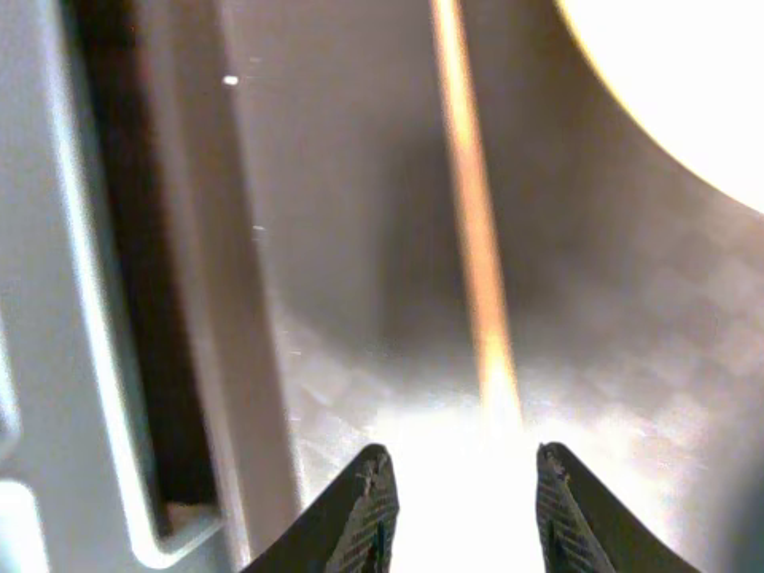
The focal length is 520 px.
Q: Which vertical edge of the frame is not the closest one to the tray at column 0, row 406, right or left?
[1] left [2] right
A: [2] right
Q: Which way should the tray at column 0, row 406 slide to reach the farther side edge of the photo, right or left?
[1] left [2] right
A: [2] right
